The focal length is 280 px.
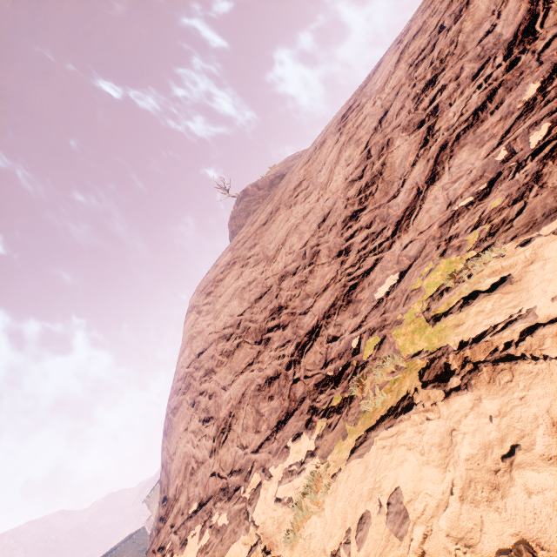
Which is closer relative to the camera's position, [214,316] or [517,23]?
[517,23]

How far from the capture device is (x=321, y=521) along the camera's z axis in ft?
7.99

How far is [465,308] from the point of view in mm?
2510

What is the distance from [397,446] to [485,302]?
1365mm

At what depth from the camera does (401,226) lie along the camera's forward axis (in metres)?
4.76

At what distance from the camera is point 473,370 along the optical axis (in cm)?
199

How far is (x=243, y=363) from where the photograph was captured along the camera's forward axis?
724cm

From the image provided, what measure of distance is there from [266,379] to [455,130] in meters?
5.77

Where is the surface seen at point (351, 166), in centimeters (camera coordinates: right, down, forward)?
(200, -307, 765)

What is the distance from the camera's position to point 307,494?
9.20 ft

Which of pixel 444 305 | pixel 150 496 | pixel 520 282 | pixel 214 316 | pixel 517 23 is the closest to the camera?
pixel 520 282

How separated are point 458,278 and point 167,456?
9294mm

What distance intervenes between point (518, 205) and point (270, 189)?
24.4 meters

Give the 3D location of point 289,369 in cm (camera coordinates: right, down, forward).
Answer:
(22, 180, 551)

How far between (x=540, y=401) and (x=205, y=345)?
939cm

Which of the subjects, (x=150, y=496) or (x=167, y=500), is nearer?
(x=167, y=500)

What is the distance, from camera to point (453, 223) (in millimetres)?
3551

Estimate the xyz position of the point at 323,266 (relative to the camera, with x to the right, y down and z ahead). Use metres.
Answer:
(1.07, -0.28, 6.67)

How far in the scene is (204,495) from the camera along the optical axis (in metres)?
5.77

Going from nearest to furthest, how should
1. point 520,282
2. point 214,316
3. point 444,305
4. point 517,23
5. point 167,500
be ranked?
point 520,282 → point 444,305 → point 517,23 → point 167,500 → point 214,316

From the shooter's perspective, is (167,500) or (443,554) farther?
(167,500)

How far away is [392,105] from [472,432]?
25.0ft

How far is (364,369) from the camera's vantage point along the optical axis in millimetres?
3584
